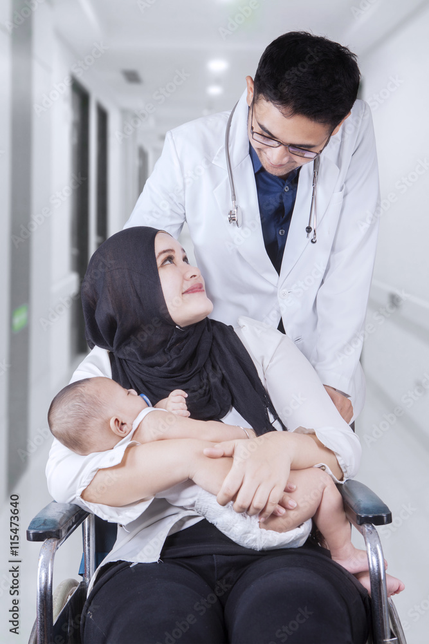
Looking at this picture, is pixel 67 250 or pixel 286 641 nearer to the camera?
pixel 286 641

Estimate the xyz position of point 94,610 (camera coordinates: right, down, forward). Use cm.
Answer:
(-24, 57, 110)

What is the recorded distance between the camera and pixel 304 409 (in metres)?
1.34

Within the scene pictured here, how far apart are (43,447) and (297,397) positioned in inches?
114

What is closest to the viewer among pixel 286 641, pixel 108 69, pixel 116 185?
pixel 286 641

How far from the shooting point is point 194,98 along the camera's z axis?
7.64 metres

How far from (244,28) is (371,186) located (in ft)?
11.9

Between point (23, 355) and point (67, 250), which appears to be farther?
point (67, 250)

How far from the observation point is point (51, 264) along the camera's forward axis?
4.44 meters

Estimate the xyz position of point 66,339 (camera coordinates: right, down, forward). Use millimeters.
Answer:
(-1417, 163, 5289)

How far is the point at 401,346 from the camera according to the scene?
445cm

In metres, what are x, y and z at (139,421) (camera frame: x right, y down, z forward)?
(-0.17, 0.22, 1.24)

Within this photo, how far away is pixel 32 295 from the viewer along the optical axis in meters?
3.83

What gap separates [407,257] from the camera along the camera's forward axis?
4289 mm

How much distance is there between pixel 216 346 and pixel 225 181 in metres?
0.58

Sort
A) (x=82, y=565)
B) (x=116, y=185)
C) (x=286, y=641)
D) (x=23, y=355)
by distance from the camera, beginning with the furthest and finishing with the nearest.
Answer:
(x=116, y=185), (x=23, y=355), (x=82, y=565), (x=286, y=641)

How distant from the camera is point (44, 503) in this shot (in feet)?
9.92

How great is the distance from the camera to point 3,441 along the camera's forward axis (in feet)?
10.6

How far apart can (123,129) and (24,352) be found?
5590 mm

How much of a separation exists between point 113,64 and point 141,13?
1.59 m

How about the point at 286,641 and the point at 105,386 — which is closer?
the point at 286,641

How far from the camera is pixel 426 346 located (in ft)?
12.9

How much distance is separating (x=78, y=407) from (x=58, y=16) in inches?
162
